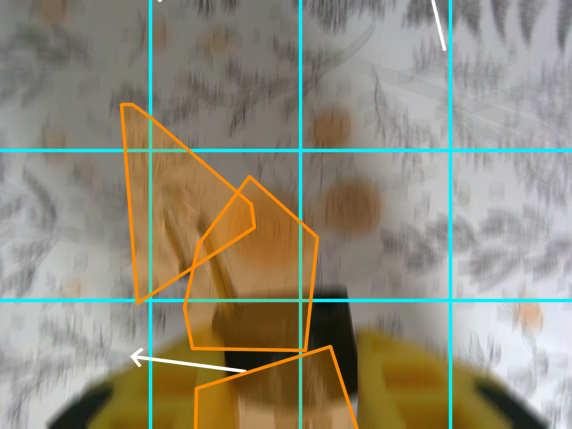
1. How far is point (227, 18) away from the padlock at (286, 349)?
Approx. 15.3 centimeters
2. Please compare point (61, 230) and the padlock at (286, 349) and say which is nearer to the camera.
The padlock at (286, 349)
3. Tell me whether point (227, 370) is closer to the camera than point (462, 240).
Yes
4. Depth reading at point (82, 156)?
Approx. 16.1 centimeters
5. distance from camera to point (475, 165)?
Approx. 17.2 centimeters
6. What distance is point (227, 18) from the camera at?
Approx. 16.4 centimeters
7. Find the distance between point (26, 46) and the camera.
Approx. 15.8 centimeters
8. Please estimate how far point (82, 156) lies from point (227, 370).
Approx. 13.2 centimeters
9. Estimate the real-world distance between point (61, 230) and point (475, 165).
Approx. 20.2 centimeters
